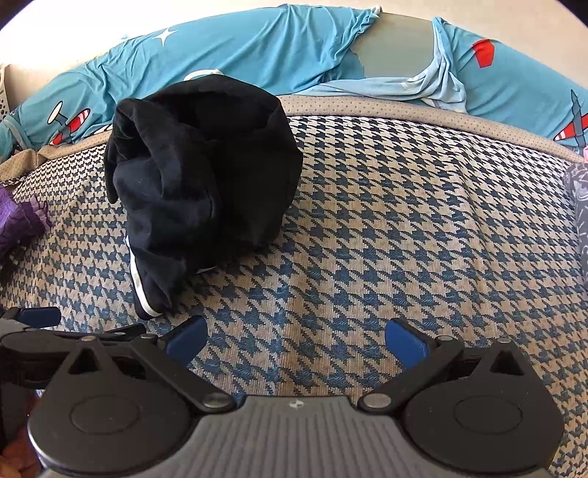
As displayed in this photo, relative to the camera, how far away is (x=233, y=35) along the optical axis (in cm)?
32.0

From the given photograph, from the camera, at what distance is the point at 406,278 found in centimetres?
22.2

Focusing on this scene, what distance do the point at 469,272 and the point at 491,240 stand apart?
0.200 ft

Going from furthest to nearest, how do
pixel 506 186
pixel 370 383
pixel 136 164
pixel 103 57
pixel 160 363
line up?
pixel 103 57, pixel 506 186, pixel 136 164, pixel 370 383, pixel 160 363

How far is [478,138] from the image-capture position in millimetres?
337

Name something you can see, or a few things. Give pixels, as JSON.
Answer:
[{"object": "dark patterned cloth", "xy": [580, 205]}]

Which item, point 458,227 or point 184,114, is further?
point 458,227

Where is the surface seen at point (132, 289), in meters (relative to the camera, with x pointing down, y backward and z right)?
(0.033, -0.231, -0.158)

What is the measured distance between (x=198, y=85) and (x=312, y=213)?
15.9 centimetres

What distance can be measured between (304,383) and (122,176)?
0.732 ft

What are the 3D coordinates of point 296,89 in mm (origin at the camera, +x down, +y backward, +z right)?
(-256, -369, 1)

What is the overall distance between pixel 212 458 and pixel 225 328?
176 mm

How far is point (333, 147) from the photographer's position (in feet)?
1.044

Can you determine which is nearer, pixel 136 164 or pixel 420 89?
pixel 136 164

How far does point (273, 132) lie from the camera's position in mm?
199

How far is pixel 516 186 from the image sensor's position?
273 millimetres

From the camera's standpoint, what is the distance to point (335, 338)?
0.650 ft

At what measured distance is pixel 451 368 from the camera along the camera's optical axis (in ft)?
0.234
